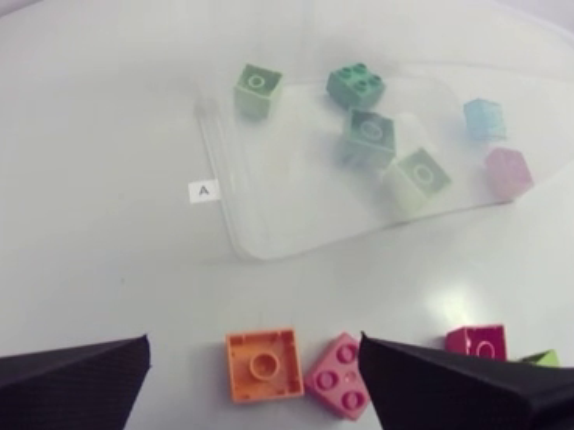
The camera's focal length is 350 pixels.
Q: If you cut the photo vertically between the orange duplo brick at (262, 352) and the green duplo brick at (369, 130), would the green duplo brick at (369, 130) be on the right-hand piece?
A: Yes
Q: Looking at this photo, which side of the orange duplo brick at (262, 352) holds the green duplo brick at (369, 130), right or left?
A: Right
